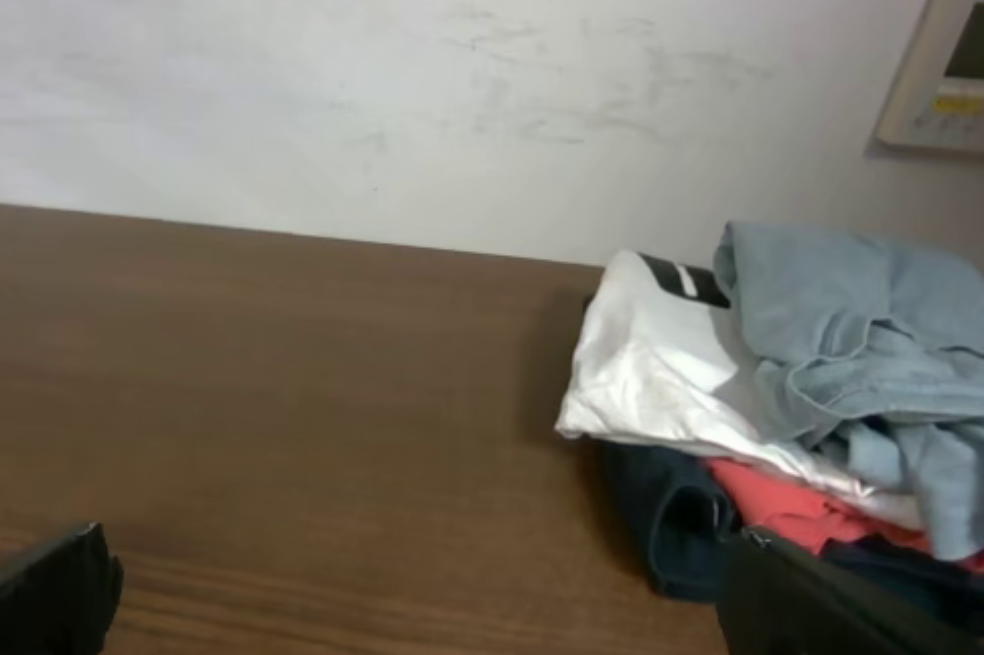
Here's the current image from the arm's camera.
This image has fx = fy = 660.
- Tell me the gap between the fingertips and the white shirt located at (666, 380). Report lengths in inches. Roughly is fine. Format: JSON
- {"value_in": 11}
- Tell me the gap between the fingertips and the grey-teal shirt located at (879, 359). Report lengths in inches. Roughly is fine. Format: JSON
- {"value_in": 11}
